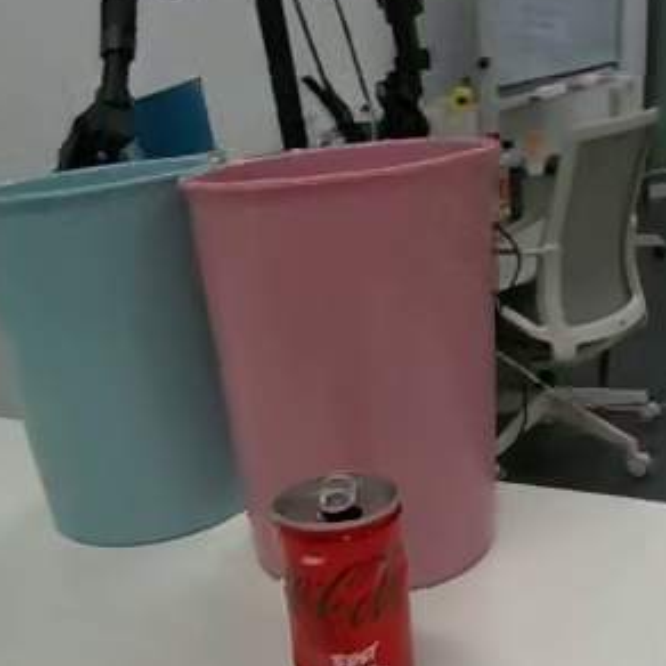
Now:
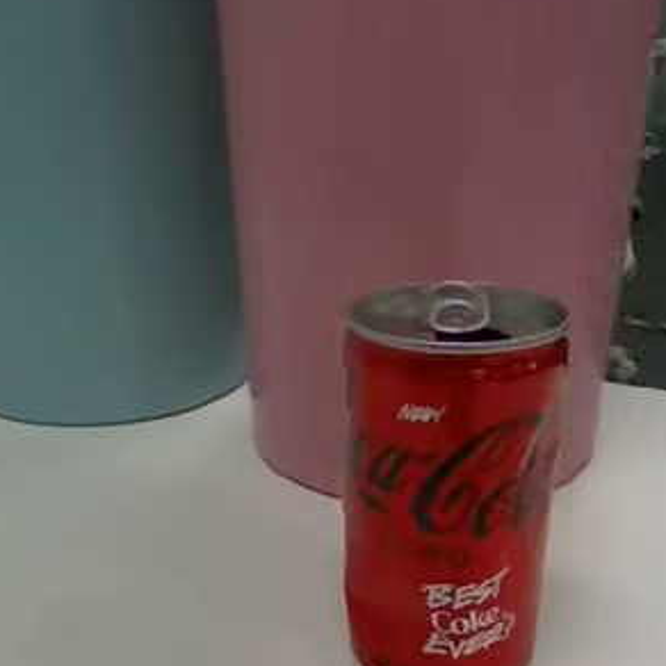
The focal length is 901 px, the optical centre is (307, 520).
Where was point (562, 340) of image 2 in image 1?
[397, 510]
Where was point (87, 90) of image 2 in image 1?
[123, 327]
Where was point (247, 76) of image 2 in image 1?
[223, 329]
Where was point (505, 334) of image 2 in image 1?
[361, 511]
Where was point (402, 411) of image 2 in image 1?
[302, 560]
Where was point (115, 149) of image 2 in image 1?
[144, 361]
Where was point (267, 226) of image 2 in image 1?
[244, 418]
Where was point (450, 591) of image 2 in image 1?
[344, 658]
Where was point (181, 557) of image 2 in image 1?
[200, 639]
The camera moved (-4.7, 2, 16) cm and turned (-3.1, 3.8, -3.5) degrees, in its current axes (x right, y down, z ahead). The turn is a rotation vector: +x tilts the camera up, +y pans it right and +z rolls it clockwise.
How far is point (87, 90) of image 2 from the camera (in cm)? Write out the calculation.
In image 1: (123, 327)
Lens distortion: small
Without the rotation = (123, 327) rotated by (3.1, -3.8, 3.5) degrees = (71, 259)
Shift in y = 259 - 90 = 169 px
Pixels from centre = 259 - 520 = -261 px
Depth = (focal length * move down - pixels from centre * move ahead) / shift = (901 * 2 - (-261) * 16) / 169 = (1802 - (-4176)) / 169 = 5978 / 169 = 35.4 cm
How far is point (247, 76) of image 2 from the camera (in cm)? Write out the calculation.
In image 1: (223, 329)
Lens distortion: small
Without the rotation = (223, 329) rotated by (3.1, -3.8, 3.5) degrees = (174, 269)
Shift in y = 269 - 76 = 193 px
Pixels from centre = 269 - 520 = -251 px
Depth = (focal length * move down - pixels from centre * move ahead) / shift = (901 * 2 - (-251) * 16) / 193 = (1802 - (-4016)) / 193 = 5818 / 193 = 30.1 cm
